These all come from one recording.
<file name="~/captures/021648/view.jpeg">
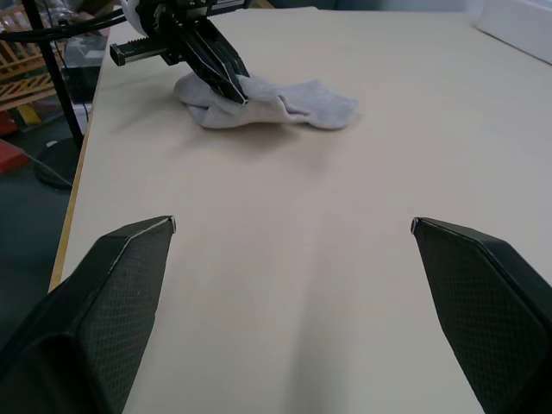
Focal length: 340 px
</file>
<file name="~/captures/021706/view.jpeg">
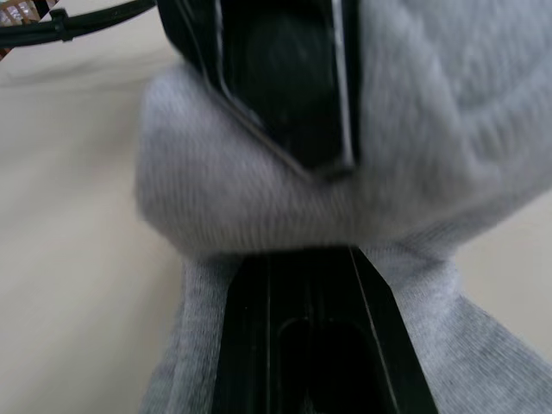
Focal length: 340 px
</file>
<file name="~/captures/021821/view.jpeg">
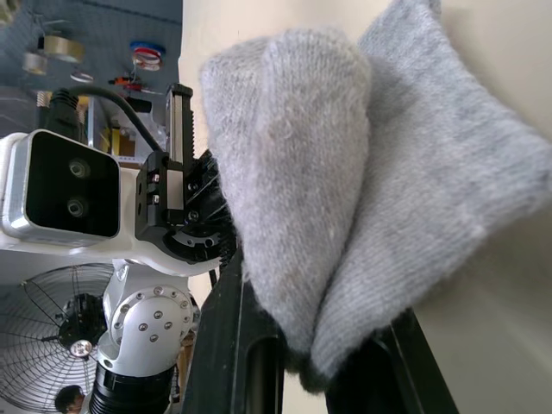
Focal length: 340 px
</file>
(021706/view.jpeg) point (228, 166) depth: 5.2 cm.
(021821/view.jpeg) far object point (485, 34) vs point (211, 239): Point (211, 239).
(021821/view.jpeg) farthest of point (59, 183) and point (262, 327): Point (59, 183).
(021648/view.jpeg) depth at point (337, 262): 19.1 cm.
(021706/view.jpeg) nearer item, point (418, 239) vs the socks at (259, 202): The socks at (259, 202).
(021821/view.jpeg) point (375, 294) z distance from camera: 5.8 cm.
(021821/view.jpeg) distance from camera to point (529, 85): 7.1 cm.
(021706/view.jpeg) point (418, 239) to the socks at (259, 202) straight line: 4.3 cm.
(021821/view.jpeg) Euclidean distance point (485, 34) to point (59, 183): 15.7 cm.
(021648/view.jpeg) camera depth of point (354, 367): 14.7 cm.
